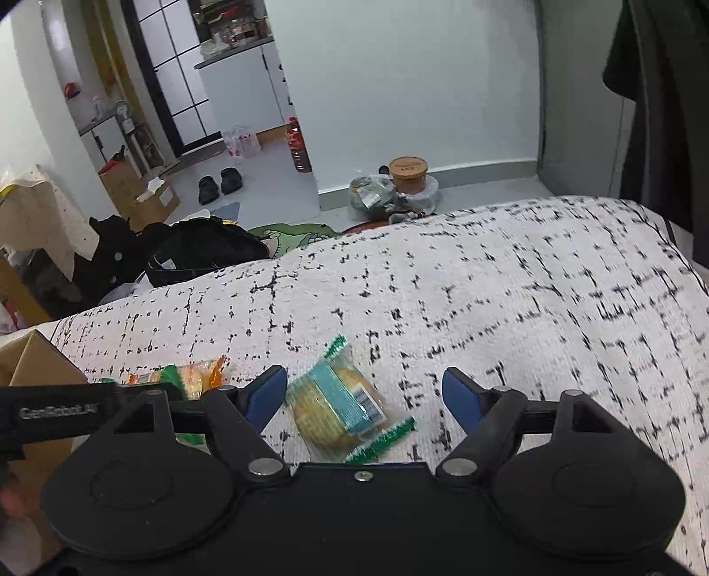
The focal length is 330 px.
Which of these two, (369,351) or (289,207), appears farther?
(289,207)

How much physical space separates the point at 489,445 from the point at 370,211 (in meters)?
1.071

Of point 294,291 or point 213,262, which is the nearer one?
point 294,291

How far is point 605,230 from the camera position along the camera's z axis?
8.68 inches

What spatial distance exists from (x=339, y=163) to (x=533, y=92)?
80.7 cm

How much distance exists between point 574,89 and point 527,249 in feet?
3.232

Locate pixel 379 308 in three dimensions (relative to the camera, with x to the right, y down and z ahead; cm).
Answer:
(1.2, 1.2, 23.9)

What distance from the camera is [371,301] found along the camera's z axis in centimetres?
24.6

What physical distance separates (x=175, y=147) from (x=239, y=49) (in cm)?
129.8

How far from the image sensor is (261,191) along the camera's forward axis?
1536 millimetres

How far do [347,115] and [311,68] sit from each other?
0.220m

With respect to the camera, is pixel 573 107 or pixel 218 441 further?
pixel 573 107

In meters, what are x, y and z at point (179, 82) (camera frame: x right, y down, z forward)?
(-1.588, -1.807, 2.101)

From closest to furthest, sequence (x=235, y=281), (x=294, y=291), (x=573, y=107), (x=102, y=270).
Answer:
(x=294, y=291) < (x=235, y=281) < (x=573, y=107) < (x=102, y=270)

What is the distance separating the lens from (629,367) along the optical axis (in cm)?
15.1

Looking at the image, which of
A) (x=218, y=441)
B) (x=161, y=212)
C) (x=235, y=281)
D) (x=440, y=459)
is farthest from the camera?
(x=161, y=212)

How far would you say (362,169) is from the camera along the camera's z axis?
3.950 feet

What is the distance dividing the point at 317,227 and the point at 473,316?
1047 mm

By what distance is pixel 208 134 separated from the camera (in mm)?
2504

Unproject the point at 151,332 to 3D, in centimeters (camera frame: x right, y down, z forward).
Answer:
(-21.2, 4.1, 28.0)

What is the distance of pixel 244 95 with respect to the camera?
1899 mm

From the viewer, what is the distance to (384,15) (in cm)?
78.6

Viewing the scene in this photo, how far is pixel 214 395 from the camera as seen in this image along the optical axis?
87 millimetres
